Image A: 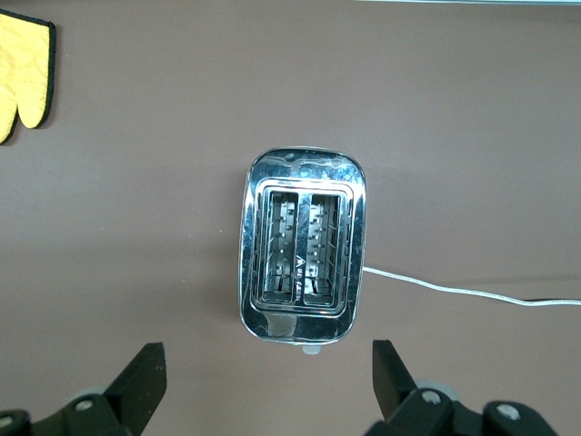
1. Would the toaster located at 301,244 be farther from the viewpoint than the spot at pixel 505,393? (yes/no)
No.
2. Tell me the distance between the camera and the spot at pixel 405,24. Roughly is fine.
60 centimetres.
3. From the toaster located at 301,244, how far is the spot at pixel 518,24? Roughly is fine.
55 centimetres.
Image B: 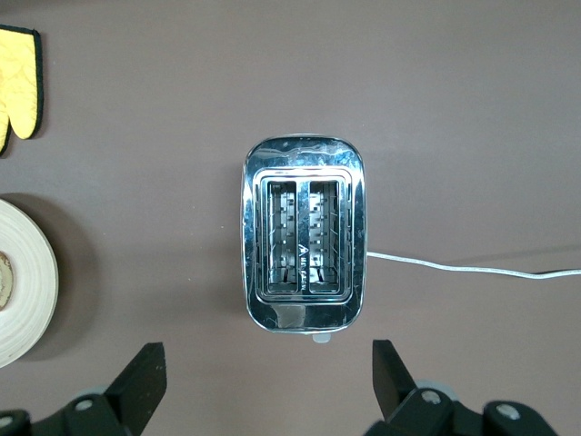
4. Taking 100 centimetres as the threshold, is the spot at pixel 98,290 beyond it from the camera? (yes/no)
No.
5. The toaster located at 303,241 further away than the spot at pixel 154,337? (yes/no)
No.
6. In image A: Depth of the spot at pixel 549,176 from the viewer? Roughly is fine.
60 centimetres.
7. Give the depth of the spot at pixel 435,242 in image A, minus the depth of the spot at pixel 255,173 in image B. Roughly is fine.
19 centimetres.
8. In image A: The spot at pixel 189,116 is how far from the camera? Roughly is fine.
61 centimetres.
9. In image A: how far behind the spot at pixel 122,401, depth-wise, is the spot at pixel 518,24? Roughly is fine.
48 centimetres.
